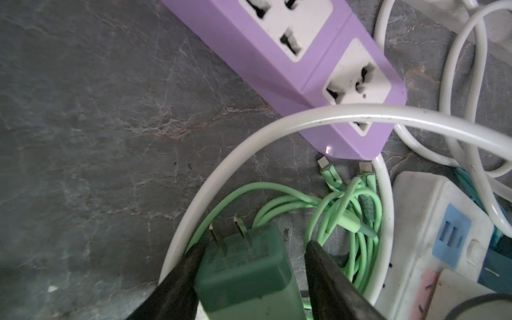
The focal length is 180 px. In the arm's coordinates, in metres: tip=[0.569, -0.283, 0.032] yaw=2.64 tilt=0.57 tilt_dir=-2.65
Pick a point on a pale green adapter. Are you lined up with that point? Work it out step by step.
Pale green adapter: pixel (246, 287)
Going straight down, the gripper lands at: (254, 255)
Error right in the picture ≈ -0.011 m
Error up in the picture ≈ 0.002 m
Picture right, in the arm's axes = (cos(yaw), sin(yaw)) = (cos(2.64), sin(2.64)) = (-0.877, 0.481)
Picture up, in the arm's axes = (-sin(yaw), cos(yaw)) = (-0.481, -0.877)
Move = error right × picture right + error up × picture up = -0.011 × (-0.877, 0.481) + 0.002 × (-0.481, -0.877) = (0.009, -0.007) m
New position = tip + move = (0.569, -0.283) + (0.009, -0.007) = (0.578, -0.290) m
Length of the move = √(0.009² + (-0.007)²) = 0.011 m
Lined up (within 0.02 m)? 0.011 < 0.02, so yes
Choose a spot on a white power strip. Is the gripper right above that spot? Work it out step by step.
White power strip: pixel (443, 228)
Going straight down, the gripper lands at: (254, 255)
Error right in the picture ≈ 0.125 m
Error up in the picture ≈ 0.003 m
Picture right, in the arm's axes = (cos(yaw), sin(yaw)) = (cos(2.64), sin(2.64)) = (-0.877, 0.481)
Picture up, in the arm's axes = (-sin(yaw), cos(yaw)) = (-0.481, -0.877)
Move = error right × picture right + error up × picture up = 0.125 × (-0.877, 0.481) + 0.003 × (-0.481, -0.877) = (-0.111, 0.057) m
New position = tip + move = (0.569, -0.283) + (-0.111, 0.057) = (0.458, -0.226) m
Length of the move = √((-0.111)² + 0.057²) = 0.125 m
Lined up (within 0.02 m)? 0.125 ≥ 0.02, so no
